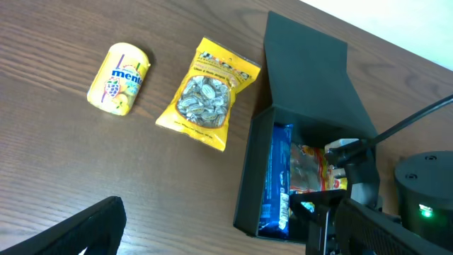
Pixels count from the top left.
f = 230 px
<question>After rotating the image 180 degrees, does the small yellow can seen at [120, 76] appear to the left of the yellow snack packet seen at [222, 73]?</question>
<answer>no</answer>
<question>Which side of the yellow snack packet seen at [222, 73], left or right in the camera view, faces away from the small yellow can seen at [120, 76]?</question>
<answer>right</answer>
